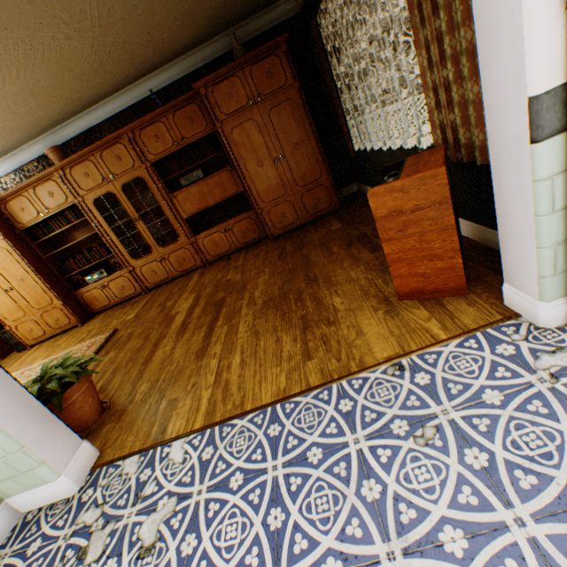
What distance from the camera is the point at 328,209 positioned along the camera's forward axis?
4.94 meters

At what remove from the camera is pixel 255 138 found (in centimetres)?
443

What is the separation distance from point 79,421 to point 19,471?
61cm

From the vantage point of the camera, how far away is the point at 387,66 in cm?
301

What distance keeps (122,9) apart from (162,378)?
3823 millimetres

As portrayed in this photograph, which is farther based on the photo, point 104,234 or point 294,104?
point 104,234

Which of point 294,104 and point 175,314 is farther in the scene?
point 294,104

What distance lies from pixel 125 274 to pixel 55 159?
7.25ft

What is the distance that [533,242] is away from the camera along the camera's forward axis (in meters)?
1.32

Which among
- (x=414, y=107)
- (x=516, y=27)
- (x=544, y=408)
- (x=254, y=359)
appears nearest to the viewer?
(x=516, y=27)

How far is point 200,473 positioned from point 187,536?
292 mm

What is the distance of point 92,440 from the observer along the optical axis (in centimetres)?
230

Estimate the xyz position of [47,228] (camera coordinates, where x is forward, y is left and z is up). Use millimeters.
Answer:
(5215, 4343, 1019)

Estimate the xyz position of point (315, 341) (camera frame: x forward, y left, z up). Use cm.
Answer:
(219, -25, -45)

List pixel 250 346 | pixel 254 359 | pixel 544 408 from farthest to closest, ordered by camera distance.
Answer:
pixel 250 346, pixel 254 359, pixel 544 408

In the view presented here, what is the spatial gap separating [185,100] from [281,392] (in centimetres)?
457

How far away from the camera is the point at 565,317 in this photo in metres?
1.45

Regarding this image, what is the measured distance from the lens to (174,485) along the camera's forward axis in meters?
1.62

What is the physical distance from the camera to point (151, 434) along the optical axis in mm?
2070

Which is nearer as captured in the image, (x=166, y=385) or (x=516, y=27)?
(x=516, y=27)

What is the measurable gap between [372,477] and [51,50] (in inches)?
189

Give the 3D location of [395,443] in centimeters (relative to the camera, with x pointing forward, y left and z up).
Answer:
(131, -52, -74)

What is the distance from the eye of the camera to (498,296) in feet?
5.94
